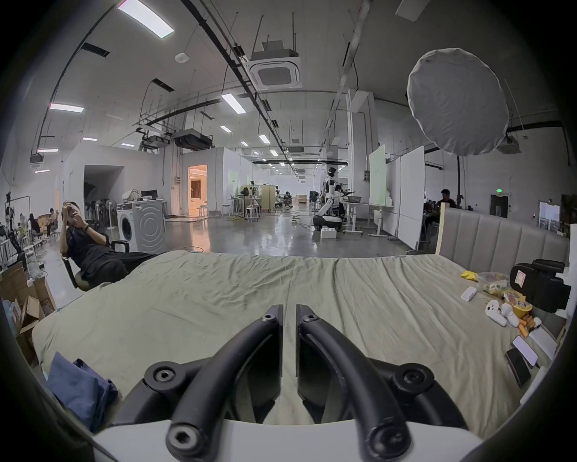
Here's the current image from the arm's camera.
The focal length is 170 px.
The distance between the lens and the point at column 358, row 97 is 316 cm.
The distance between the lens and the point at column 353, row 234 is 387 cm.
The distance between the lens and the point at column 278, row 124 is 679 cm.
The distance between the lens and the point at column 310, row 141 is 727 cm.
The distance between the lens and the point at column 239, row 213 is 653 cm.
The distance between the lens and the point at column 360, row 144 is 517 cm.
